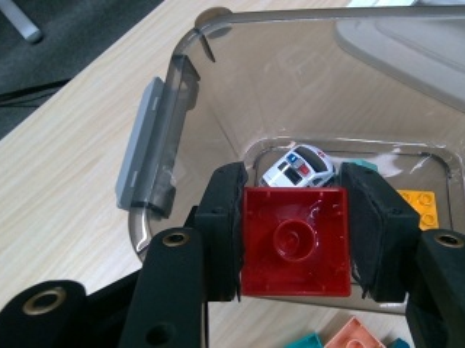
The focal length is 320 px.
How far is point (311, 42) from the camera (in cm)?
21.0
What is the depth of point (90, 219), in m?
0.298
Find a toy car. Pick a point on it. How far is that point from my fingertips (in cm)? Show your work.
Where the fingertips would meet: at (292, 195), depth ≈ 11.4 cm
Toy car: at (302, 170), depth ≈ 24.4 cm
Forward = object depth - fingertip depth = 24.4 - 11.4 = 13.0 cm
Right of the fingertips ≈ 1.9 cm
Down from the fingertips ≈ -1.0 cm
Distance = √(forward² + right² + down²) = √(13.0² + 1.9² + (-1.0)²) = 13.2 cm
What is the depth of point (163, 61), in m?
0.367
